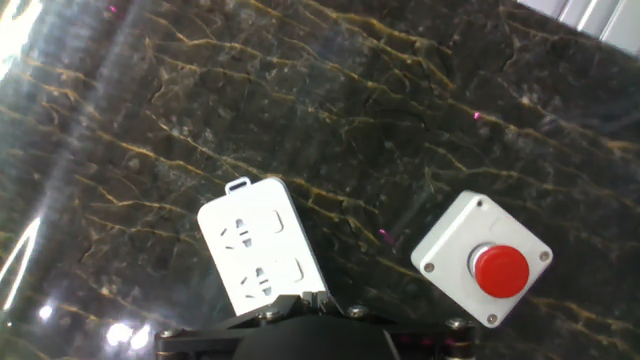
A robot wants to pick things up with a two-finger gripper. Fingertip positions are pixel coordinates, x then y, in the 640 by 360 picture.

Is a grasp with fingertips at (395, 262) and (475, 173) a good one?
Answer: No

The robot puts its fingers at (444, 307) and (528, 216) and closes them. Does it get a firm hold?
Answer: Yes

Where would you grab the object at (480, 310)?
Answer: [[438, 302], [535, 221]]

